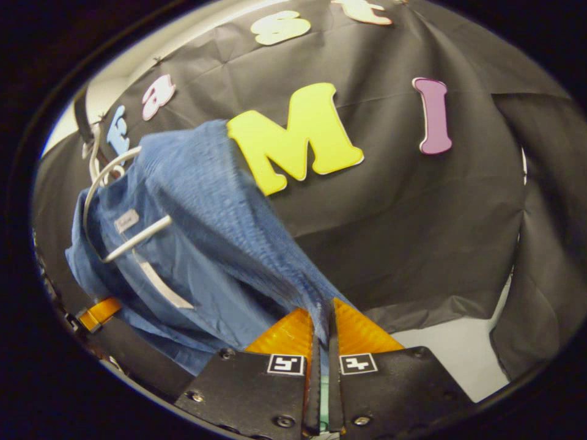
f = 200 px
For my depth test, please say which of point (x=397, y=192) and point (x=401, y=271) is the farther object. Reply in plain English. Farther: point (x=401, y=271)
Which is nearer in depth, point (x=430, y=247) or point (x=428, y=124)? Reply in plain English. Point (x=428, y=124), it seems.
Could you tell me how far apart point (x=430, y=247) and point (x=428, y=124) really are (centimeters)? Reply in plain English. Roughly 51 centimeters in a straight line.
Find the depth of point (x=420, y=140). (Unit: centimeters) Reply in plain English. 44 centimeters.
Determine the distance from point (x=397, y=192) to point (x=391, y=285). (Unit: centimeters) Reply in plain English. Roughly 49 centimeters.
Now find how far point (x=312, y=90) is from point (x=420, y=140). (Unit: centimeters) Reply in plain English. approx 35 centimeters
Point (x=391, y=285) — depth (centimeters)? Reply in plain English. Around 74 centimeters.
